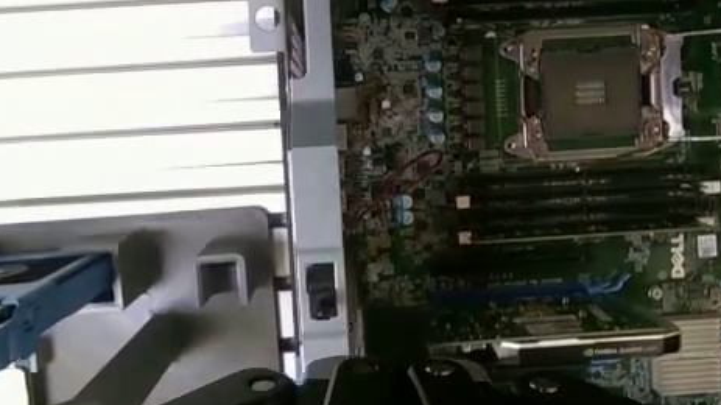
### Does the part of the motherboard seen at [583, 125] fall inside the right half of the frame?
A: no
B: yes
B: yes

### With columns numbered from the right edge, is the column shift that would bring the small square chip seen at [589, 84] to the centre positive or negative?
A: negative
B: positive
B: positive

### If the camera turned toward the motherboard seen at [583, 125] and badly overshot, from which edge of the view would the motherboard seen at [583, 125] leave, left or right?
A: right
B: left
B: left

